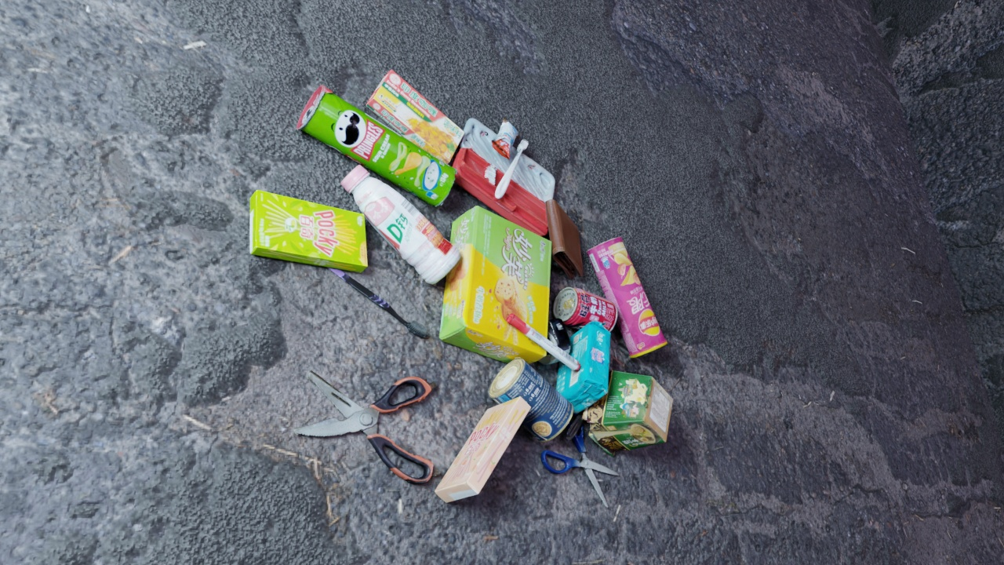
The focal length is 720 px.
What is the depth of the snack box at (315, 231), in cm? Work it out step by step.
Edge pixels: (249, 220), (366, 240)
Physical span parallel to the image plane: about 16.0 cm
Apparent span = sqrt((366 - 249)^2 + (240 - 220)^2) = 119 px
Depth = focal length * physical span / apparent span = 720 * 16.0 / 119 = 96.8 cm
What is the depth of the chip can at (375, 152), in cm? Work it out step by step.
Edge pixels: (305, 104), (451, 188)
Physical span parallel to the image plane: about 24.8 cm
Apparent span = sqrt((451 - 305)^2 + (188 - 104)^2) = 168 px
Depth = focal length * physical span / apparent span = 720 * 24.8 / 168 = 106.3 cm
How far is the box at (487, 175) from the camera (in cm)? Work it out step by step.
Edge pixels: (468, 119), (546, 234)
Physical span parallel to the image plane: about 23.9 cm
Apparent span = sqrt((546 - 468)^2 + (234 - 119)^2) = 139 px
Depth = focal length * physical span / apparent span = 720 * 23.9 / 139 = 123.8 cm
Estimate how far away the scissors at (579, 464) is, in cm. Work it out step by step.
Edge pixels: (548, 450), (607, 506)
Physical span parallel to the image plane: about 13.0 cm
Apparent span = sqrt((607 - 548)^2 + (506 - 450)^2) = 81 px
Depth = focal length * physical span / apparent span = 720 * 13.0 / 81 = 115.6 cm
